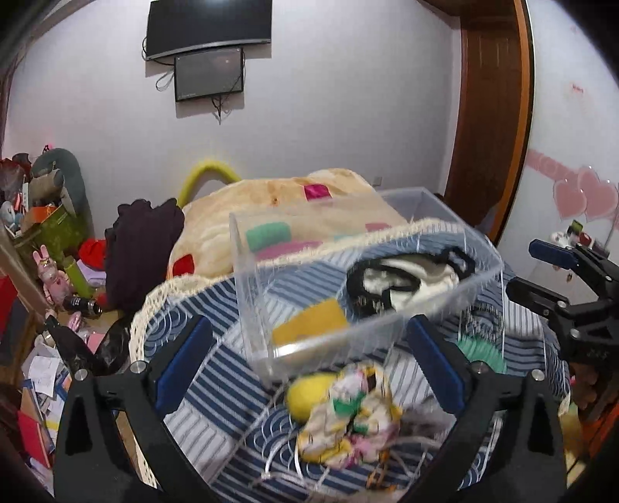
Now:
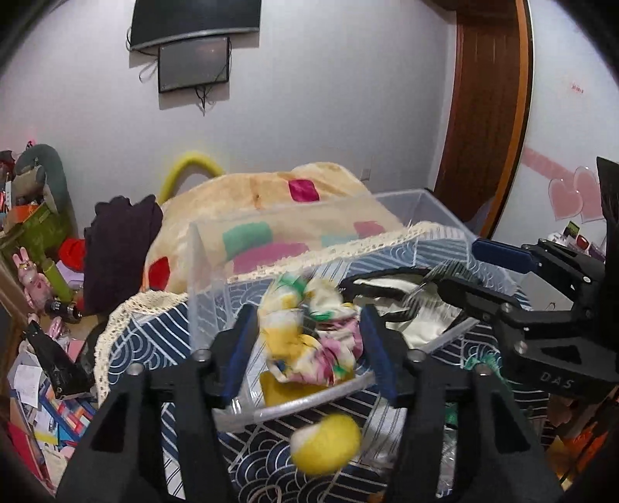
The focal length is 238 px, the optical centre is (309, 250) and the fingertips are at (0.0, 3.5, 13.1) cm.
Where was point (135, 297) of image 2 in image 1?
[170, 281]
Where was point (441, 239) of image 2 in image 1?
[442, 232]
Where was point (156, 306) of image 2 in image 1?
[190, 289]
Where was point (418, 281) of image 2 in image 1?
[419, 262]
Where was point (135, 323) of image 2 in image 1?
[170, 303]
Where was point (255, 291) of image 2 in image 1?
[281, 274]
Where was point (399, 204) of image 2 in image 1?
[403, 203]
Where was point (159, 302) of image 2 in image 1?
[193, 285]
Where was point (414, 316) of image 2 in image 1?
[416, 289]
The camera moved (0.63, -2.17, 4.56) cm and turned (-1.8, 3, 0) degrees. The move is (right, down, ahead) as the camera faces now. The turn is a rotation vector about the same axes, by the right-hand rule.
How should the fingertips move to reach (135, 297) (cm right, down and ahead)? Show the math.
In image 1: (170, 281)
Lens distortion: too large to triangulate
Depth ~ 22.1 cm
Right of the camera ~ -20.5 cm
Down from the camera ~ 5.5 cm
From the fingertips = (right, down, depth) - fingertips = (-20.5, 5.5, 22.1) - (0.0, 3.5, 13.1) = (-20.5, 2.0, 9.0) cm
Is that point where the fingertips would close? no
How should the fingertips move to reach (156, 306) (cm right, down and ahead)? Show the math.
In image 1: (190, 289)
Lens distortion: too large to triangulate
Depth ~ 21.8 cm
Right of the camera ~ -16.9 cm
Down from the camera ~ 6.2 cm
From the fingertips = (right, down, depth) - fingertips = (-16.9, 6.2, 21.8) - (0.0, 3.5, 13.1) = (-16.9, 2.7, 8.7) cm
Is that point where the fingertips would close? no
